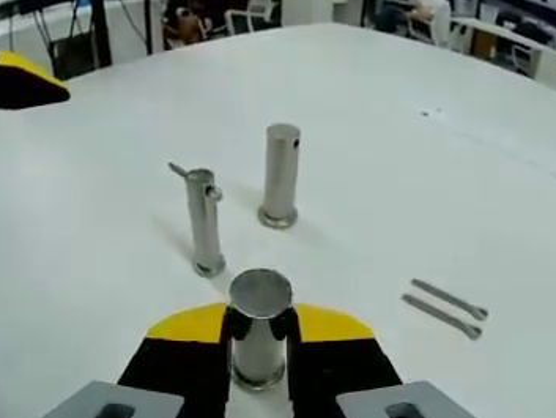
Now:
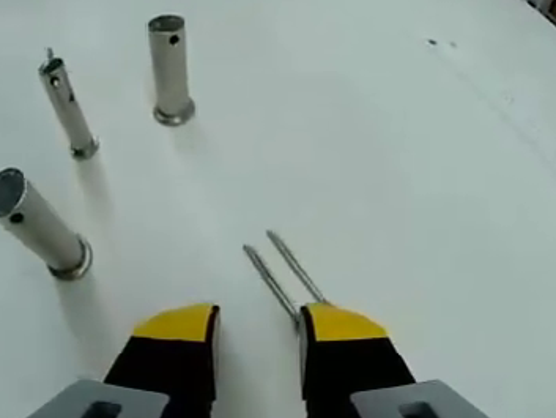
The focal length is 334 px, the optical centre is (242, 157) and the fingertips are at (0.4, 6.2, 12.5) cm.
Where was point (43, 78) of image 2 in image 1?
[192, 188]
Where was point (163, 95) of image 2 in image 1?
[271, 199]
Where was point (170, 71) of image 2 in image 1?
[286, 174]
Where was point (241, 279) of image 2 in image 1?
[422, 328]
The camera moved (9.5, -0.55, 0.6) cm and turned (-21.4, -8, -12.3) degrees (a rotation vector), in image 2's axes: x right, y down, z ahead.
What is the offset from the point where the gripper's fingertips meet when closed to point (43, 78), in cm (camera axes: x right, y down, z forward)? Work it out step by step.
Same point in image 1: (192, 188)
Lens distortion: too large to triangulate
Depth ≈ 13.3 cm
Right of the camera ≈ -9.4 cm
Down from the camera ≈ -3.7 cm
Offset = (right, down, depth) - fingertips = (-9.4, -3.7, 13.3) - (0.4, 6.2, 12.5) = (-9.8, -9.9, 0.8) cm
Between the fingers? no
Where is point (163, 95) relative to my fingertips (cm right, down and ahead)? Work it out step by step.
Same point in image 1: (271, 199)
Lens distortion: small
Corrected for the turn = (271, 199) rotated by (21.4, 8, 12.3) degrees = (324, 83)
Disparity in x = 324 - 163 = 161 px
Pixels from centre = 324 - 242 = 82 px
Depth = (focal length · move right - pixels from centre · move ahead) / disparity = (334 · 9.5 - 82 · 0.6) / 161 = (3173 - 49.2) / 161 = 3123.8 / 161 = 19.4 cm
Right of the camera ≈ -4.8 cm
Down from the camera ≈ -3.7 cm
Offset = (right, down, depth) - fingertips = (-4.8, -3.7, 19.4) - (0.4, 6.2, 12.5) = (-5.2, -9.9, 6.9) cm
Between the fingers? no
